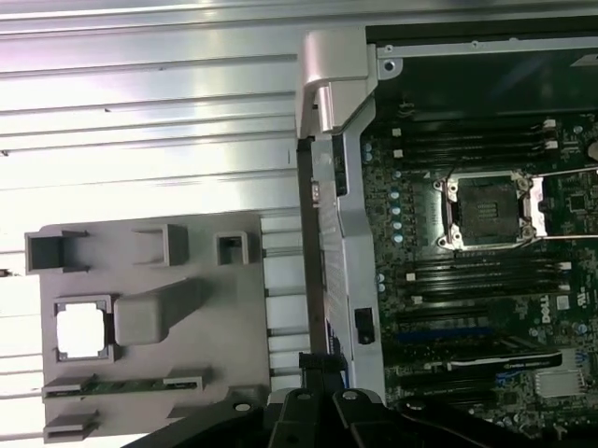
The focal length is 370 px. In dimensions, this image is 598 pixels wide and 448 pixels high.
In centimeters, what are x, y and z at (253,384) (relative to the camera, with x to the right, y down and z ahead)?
(-4.4, 15.2, 36.0)

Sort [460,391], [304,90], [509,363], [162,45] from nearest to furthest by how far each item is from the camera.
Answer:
[304,90], [509,363], [460,391], [162,45]

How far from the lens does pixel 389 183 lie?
358 mm

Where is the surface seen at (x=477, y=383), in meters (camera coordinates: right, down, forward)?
(0.171, 0.148, 0.351)

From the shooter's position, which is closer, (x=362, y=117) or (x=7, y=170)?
(x=362, y=117)

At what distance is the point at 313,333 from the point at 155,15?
0.36 metres

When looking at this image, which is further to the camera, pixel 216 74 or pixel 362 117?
pixel 216 74

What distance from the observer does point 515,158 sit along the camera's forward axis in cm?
36.0

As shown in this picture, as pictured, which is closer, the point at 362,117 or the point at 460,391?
the point at 362,117

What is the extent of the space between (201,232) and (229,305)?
0.08 m

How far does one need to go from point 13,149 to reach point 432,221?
423 mm

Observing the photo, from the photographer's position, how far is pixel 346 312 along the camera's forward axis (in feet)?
0.69

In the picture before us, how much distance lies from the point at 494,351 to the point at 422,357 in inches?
2.29

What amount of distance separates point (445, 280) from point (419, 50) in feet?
0.72

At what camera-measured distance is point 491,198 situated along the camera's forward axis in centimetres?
35.7

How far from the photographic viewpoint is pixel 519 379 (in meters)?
0.35

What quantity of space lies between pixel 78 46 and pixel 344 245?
1.183ft

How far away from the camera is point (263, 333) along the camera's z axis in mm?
363

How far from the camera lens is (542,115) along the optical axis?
0.36 m

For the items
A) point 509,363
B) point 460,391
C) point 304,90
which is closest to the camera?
point 304,90

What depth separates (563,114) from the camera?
36.4 centimetres

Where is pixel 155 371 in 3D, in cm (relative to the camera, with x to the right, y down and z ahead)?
(-14.0, 14.0, 35.7)

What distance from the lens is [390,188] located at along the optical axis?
35.8 cm
